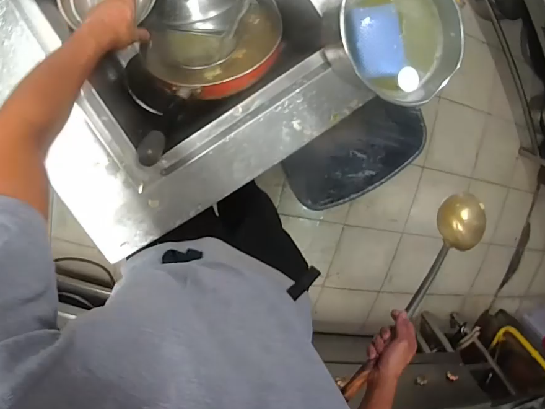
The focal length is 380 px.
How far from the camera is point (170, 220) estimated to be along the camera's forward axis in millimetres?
590

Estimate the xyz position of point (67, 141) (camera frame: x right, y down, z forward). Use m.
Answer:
(-0.313, -0.093, 0.521)

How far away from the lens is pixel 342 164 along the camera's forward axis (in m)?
1.124

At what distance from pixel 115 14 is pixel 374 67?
38.7 cm

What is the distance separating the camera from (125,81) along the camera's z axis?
69.1 cm

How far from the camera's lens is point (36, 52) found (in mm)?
466

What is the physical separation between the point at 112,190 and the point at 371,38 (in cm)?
44.8

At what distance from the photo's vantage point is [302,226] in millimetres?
1595

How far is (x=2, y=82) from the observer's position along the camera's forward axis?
46.6 centimetres

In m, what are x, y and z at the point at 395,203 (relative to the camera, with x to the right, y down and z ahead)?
(0.552, 0.007, 1.640)

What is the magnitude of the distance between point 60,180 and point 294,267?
17.48 inches

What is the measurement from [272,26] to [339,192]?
1.572ft

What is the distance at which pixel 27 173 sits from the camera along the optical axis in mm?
272

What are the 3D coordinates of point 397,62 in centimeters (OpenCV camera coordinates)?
(18.7, -19.2, 50.0)

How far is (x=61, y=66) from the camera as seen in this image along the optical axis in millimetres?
355

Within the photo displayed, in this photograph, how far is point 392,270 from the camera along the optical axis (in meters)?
1.804

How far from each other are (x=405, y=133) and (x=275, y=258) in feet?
2.054
